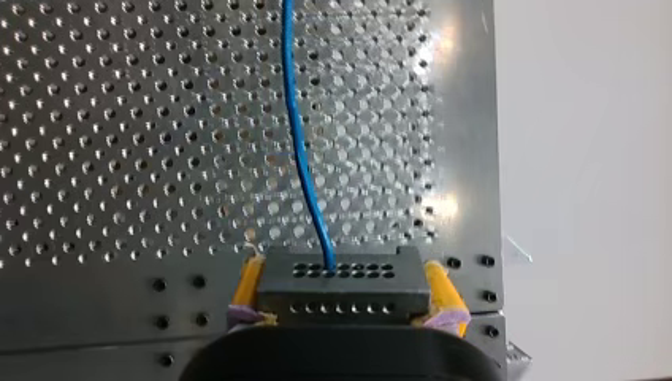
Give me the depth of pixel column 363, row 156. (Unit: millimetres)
394 millimetres.

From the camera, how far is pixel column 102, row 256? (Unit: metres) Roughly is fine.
0.38 metres.

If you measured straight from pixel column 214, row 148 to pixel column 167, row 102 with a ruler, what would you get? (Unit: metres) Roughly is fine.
0.05 metres.

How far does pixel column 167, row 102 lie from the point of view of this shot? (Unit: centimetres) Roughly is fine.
38 centimetres.

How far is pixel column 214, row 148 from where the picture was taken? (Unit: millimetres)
380 millimetres.

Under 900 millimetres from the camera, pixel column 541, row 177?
Yes.

